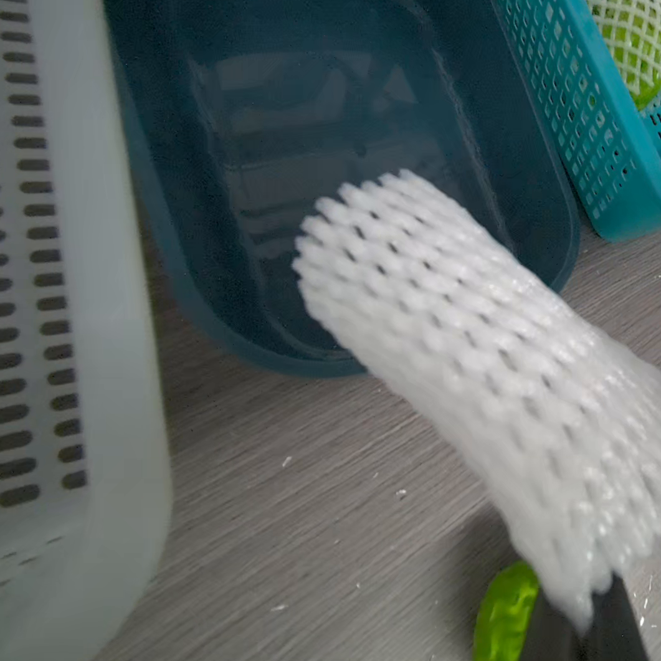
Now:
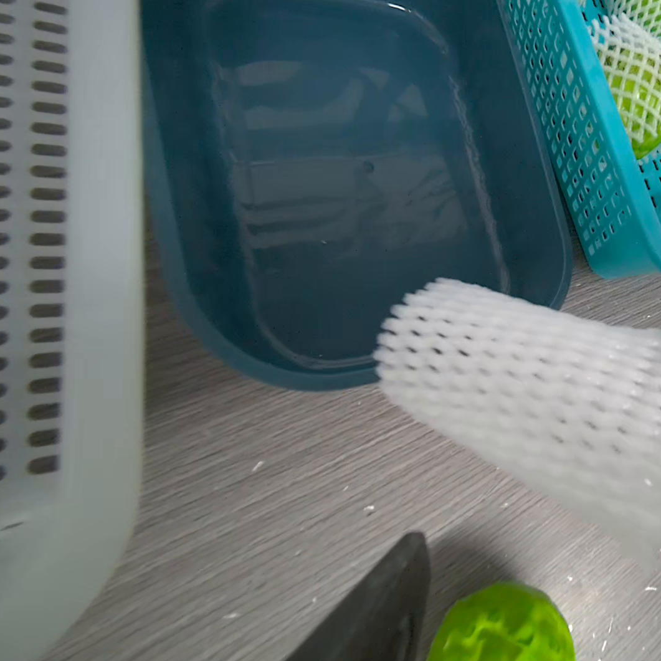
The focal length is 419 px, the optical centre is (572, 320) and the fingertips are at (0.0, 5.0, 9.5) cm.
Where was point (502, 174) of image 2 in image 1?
[498, 145]
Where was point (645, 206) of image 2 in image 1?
[651, 156]
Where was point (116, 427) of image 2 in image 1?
[139, 435]
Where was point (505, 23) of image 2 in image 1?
out of view
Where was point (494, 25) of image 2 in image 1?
out of view
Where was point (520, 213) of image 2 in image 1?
[520, 182]
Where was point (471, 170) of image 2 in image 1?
[465, 145]
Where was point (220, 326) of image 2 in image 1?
[231, 322]
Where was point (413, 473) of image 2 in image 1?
[441, 454]
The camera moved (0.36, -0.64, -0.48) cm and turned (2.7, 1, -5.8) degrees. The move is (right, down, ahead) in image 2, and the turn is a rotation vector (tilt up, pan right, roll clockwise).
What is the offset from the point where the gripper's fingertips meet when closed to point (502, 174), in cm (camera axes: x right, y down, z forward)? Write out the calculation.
Same point in image 1: (498, 145)
Lens distortion: small, but non-square pixels can throw off triangulation
Estimated depth ≈ 26.1 cm
Right of the camera ≈ -4.4 cm
Down from the camera ≈ -8.5 cm
From the fingertips = (right, down, depth) − fingertips = (-4.4, -8.5, 26.1) − (0.0, 5.0, 9.5) = (-4.4, -13.5, 16.6) cm
Would the fingertips close on that exact spot? no
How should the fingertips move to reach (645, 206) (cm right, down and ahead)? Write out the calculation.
Same point in image 1: (651, 156)
Lens distortion: small, but non-square pixels can throw off triangulation
Estimated depth ≈ 20.3 cm
Right of the camera ≈ 3.6 cm
Down from the camera ≈ -5.2 cm
From the fingertips = (right, down, depth) − fingertips = (3.6, -5.2, 20.3) − (0.0, 5.0, 9.5) = (3.6, -10.2, 10.8) cm
Would the fingertips close on that exact spot? no
